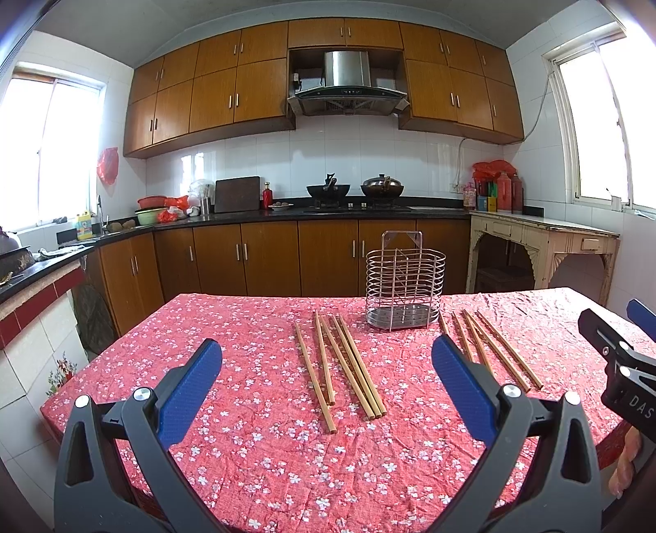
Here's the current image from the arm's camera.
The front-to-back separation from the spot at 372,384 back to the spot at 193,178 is 1738 mm.
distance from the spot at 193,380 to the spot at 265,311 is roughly 451 mm
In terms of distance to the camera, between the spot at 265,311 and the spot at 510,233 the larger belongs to the spot at 510,233.
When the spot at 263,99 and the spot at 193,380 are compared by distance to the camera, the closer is the spot at 193,380.
